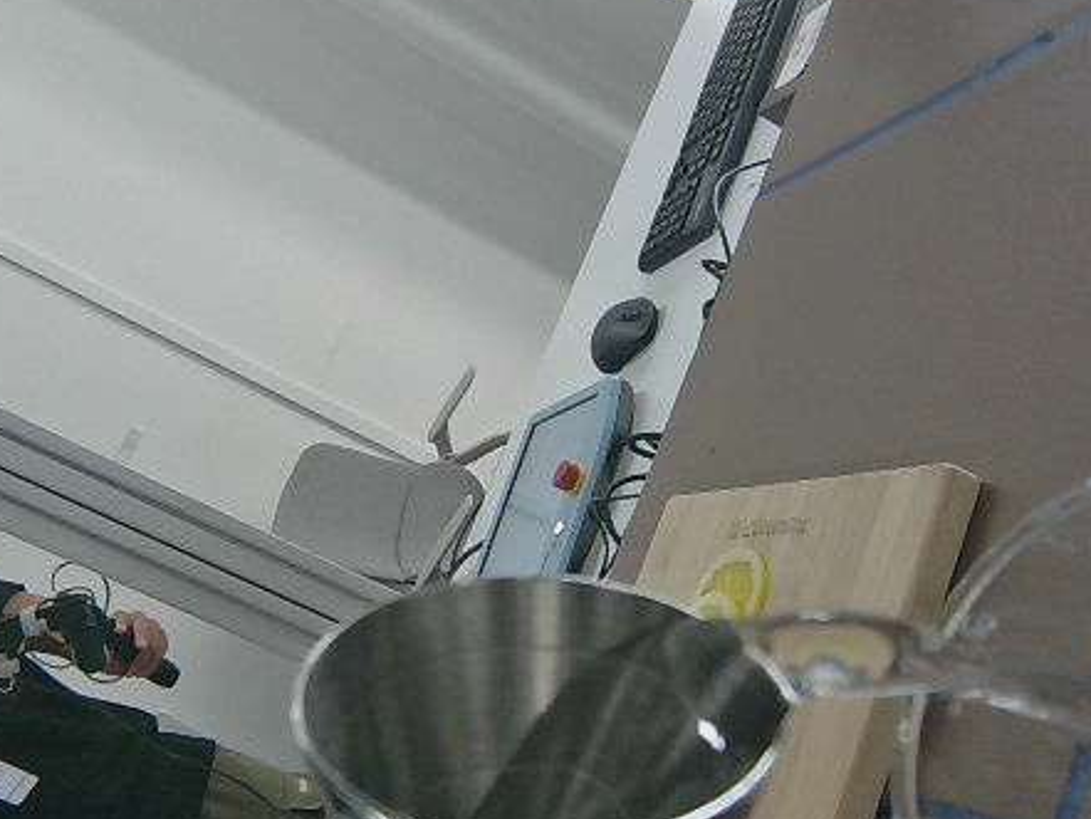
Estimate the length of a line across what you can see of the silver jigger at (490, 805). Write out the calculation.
Physical span ≈ 5.5 cm
Edges: (335, 805), (743, 805)
Span in the image = 743 - 335 = 408 px
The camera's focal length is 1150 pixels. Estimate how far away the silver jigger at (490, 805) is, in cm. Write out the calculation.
Depth = focal length * physical span / span in the image = 1150 * 5.5 / 408 = 15.5 cm
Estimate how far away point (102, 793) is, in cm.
159.4
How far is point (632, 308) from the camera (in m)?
1.199
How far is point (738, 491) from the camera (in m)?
0.612
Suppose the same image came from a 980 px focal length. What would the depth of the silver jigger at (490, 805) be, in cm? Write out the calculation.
Depth = focal length * physical span / span in the image = 980 * 5.5 / 408 = 13.2 cm
